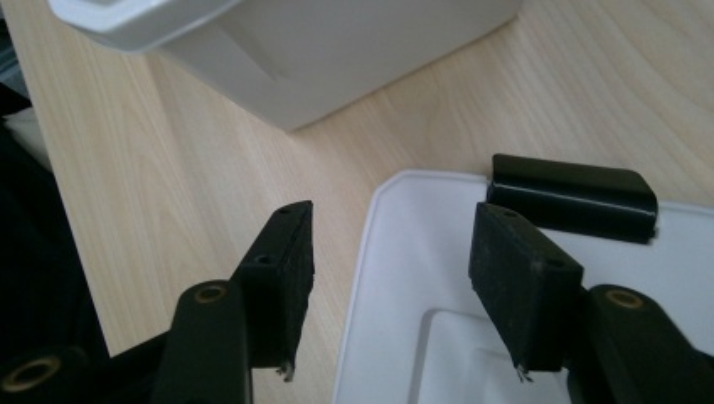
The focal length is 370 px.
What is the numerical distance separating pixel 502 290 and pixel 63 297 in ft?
1.225

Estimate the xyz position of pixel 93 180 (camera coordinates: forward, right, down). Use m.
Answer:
(0.249, -0.180, -0.014)

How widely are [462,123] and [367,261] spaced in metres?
0.093

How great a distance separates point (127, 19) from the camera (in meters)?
0.093

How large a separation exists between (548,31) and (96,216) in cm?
30.3

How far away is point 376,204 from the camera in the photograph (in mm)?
181

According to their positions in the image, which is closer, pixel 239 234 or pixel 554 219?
pixel 554 219

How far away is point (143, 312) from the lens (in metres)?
0.229

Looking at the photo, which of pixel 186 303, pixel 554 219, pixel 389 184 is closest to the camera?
pixel 186 303

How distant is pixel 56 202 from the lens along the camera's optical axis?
0.328 meters

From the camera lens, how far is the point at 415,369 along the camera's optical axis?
0.551 feet

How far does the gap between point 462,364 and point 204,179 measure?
182 millimetres

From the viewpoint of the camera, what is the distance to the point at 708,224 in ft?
0.496

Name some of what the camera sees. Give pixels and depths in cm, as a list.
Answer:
- lid (672, 253): 15.3 cm
- black latch (571, 197): 15.7 cm

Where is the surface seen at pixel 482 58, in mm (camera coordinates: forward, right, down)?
(205, 71, -81)

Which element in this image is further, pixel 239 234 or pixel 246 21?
pixel 239 234

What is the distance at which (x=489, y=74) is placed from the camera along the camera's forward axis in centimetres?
20.3

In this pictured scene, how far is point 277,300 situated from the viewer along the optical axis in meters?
0.072
